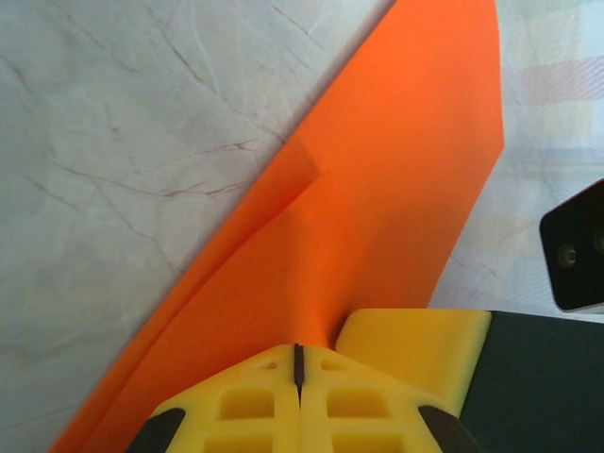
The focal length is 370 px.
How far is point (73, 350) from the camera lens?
0.064 metres

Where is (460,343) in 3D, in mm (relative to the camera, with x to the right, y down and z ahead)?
(39, 28, 88)

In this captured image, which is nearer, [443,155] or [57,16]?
[57,16]

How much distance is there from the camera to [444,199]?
0.480 feet

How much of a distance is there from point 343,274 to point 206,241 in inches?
1.86

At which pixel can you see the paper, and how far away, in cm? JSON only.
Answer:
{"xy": [377, 189], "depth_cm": 11.6}

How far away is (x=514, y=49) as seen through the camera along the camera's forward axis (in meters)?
0.173

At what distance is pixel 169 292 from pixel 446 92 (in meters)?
0.119

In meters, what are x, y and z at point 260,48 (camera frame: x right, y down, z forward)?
(-0.008, -0.039, 0.080)

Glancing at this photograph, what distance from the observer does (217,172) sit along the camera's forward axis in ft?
0.254

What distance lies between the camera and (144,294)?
0.071 m

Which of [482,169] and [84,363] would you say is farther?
[482,169]

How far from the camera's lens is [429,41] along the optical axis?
0.404 feet

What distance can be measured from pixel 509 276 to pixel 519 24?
5.27 inches

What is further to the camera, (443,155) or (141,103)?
(443,155)

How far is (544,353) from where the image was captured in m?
0.084

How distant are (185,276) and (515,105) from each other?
0.607ft

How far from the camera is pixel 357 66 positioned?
10.1 centimetres
